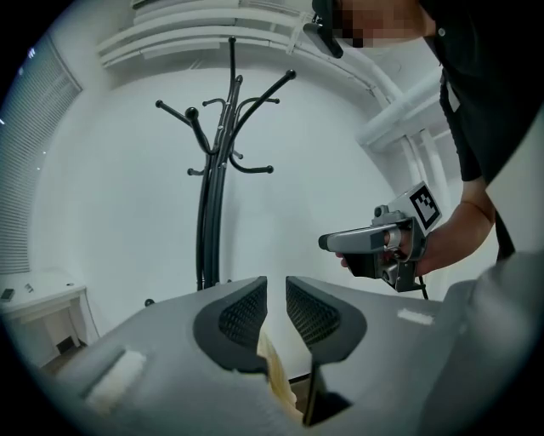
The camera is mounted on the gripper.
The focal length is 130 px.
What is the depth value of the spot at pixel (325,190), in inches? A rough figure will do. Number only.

31

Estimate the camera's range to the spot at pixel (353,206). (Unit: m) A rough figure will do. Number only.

0.83

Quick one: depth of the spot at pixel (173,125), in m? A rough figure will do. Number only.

0.61

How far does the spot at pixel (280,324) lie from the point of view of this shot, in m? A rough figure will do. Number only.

0.59

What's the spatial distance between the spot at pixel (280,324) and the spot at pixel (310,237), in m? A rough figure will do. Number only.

0.54

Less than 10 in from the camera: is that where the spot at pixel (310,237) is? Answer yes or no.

No.

